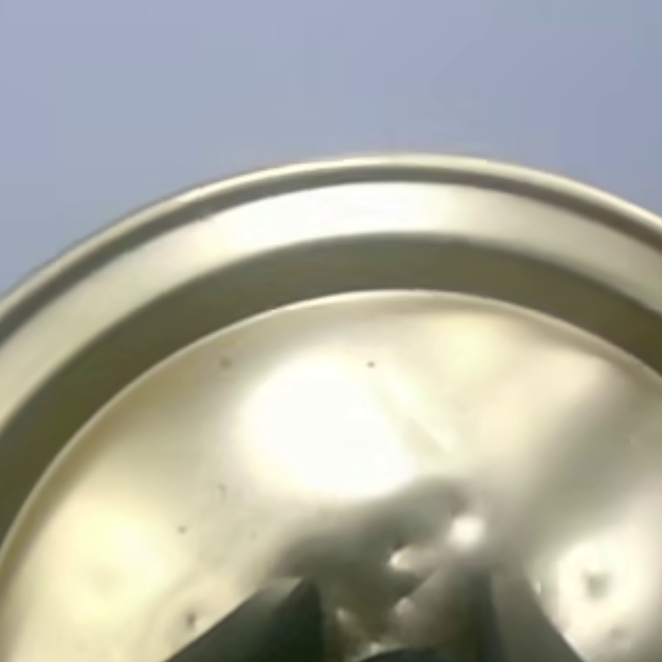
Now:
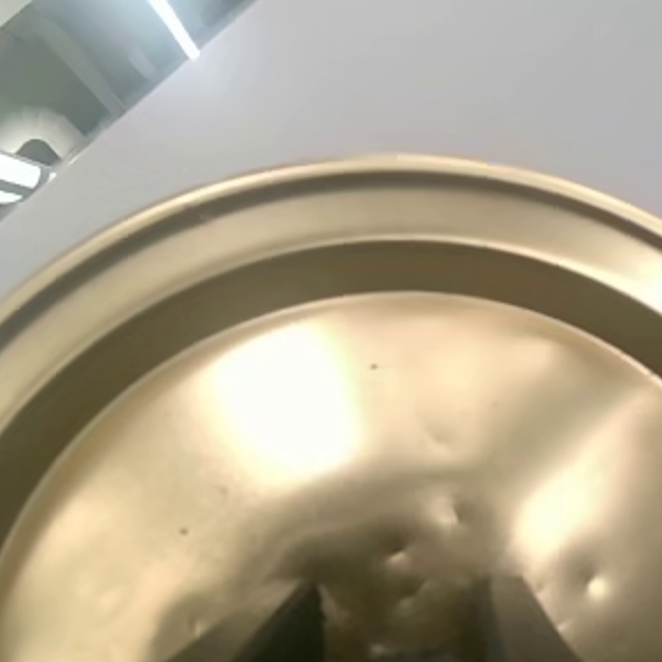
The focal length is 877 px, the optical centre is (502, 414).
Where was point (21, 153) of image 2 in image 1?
out of view
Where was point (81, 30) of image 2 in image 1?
out of view
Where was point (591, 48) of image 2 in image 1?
out of view
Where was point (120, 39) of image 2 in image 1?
out of view
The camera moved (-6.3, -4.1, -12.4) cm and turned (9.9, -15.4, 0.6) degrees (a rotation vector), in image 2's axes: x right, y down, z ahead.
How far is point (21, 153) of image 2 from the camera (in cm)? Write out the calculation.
Same point in image 1: out of view, so can't triangulate
Estimated depth ≈ 73.8 cm
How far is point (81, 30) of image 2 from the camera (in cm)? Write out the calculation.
Same point in image 1: out of view, so can't triangulate
Estimated depth ≈ 67.7 cm
